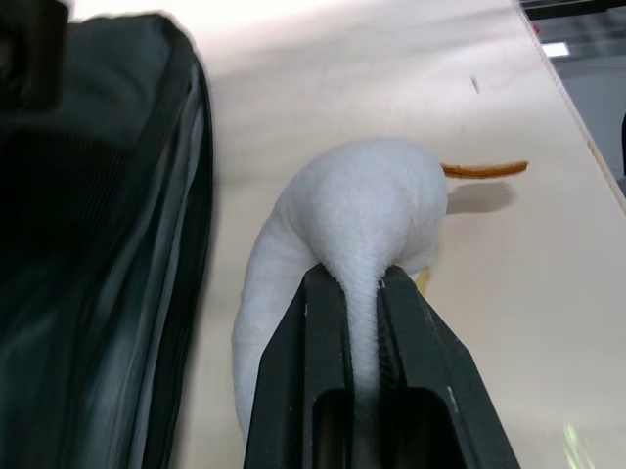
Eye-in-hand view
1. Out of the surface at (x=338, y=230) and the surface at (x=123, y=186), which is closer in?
The surface at (x=338, y=230)
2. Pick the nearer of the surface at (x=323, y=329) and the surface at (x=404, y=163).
The surface at (x=323, y=329)
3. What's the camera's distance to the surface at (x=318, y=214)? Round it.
0.09 metres
